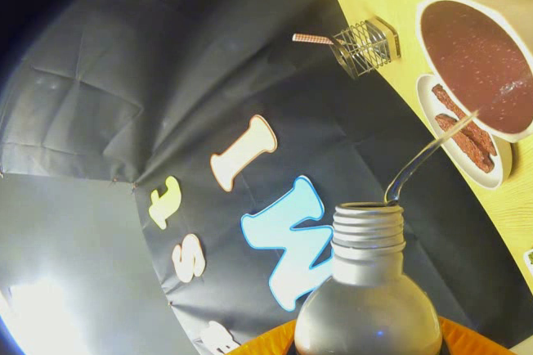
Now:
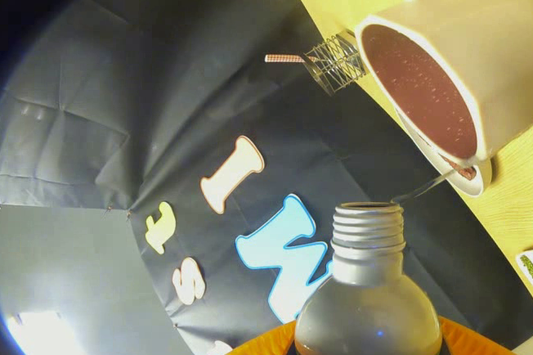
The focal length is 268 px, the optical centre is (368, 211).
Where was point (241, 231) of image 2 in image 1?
[248, 209]
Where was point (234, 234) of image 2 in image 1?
[240, 212]
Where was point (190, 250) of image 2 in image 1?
[193, 227]
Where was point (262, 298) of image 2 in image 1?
[262, 279]
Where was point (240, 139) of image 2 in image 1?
[255, 118]
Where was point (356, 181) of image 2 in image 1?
[369, 166]
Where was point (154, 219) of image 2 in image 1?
[159, 193]
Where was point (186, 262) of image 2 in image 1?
[188, 238]
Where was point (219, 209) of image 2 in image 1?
[227, 187]
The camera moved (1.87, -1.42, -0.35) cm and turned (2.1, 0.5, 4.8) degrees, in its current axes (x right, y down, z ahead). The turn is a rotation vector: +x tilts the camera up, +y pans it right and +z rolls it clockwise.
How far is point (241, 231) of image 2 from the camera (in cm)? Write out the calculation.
In image 1: (248, 209)
Lens distortion: too large to triangulate
Depth ≈ 77.3 cm
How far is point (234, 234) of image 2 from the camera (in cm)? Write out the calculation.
In image 1: (240, 212)
Lens distortion: too large to triangulate
Depth ≈ 78.2 cm
